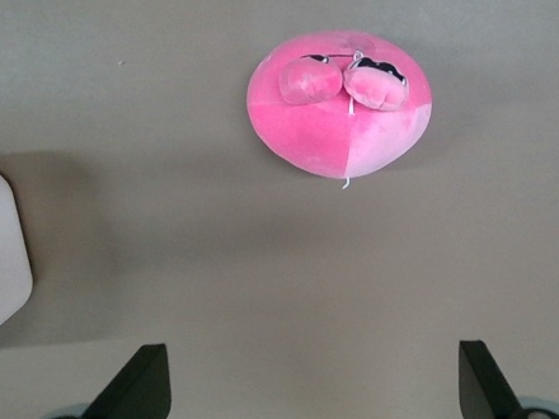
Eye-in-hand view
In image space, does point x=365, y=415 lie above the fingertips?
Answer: No.
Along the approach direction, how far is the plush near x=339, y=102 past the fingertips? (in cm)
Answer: 27.8 centimeters.
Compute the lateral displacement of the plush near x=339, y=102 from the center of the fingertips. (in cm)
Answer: Right: 0.7 centimeters.
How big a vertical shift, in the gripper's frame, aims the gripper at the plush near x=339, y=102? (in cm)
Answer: Up: 8.8 centimeters.
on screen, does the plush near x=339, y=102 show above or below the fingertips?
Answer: Above.
